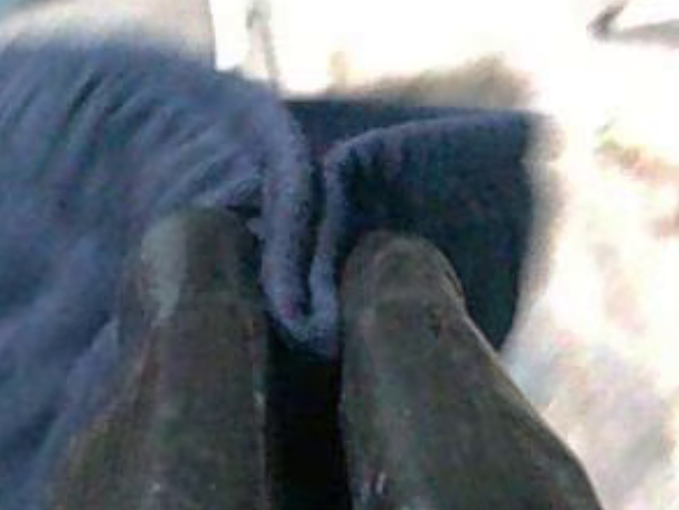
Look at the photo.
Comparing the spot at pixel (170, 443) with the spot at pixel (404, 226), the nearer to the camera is the spot at pixel (170, 443).
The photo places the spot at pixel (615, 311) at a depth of 948 millimeters.
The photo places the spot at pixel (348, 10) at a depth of 1250 millimeters.
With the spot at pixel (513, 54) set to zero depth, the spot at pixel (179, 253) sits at -1087 millimeters.
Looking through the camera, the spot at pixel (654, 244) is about 986 millimeters away.
